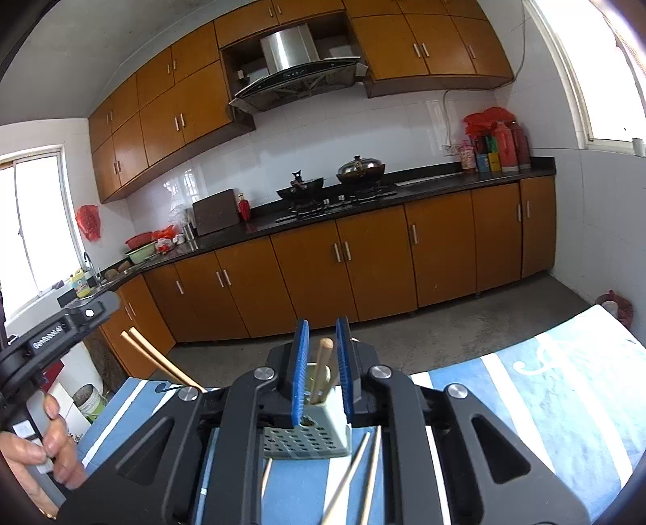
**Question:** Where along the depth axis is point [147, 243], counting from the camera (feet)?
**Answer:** 6.1

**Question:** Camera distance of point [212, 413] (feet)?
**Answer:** 0.2

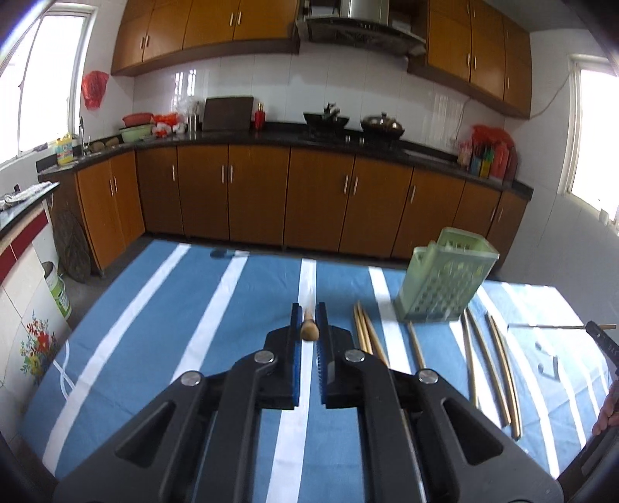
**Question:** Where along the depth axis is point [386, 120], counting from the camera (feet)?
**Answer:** 4.3

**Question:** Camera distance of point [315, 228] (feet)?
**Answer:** 5.0

